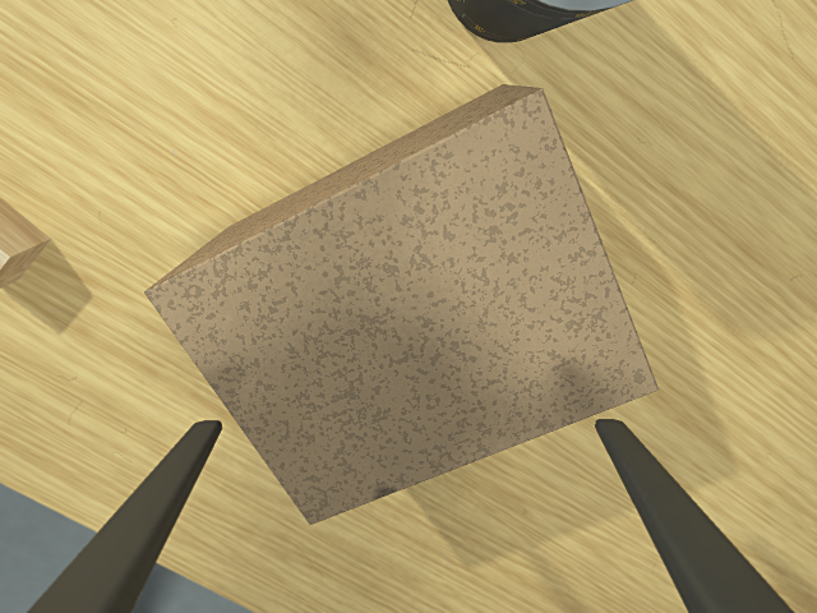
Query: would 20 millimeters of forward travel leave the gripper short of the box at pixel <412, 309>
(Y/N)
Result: Y.
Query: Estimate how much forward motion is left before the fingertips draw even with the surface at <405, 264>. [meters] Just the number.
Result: 0.046
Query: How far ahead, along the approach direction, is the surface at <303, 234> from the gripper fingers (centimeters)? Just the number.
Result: 4.7
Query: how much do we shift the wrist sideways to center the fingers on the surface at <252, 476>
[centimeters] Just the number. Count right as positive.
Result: -9.0
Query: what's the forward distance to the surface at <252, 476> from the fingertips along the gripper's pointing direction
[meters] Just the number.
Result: 0.137
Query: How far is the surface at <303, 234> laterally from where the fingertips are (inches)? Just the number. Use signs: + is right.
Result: -1.3
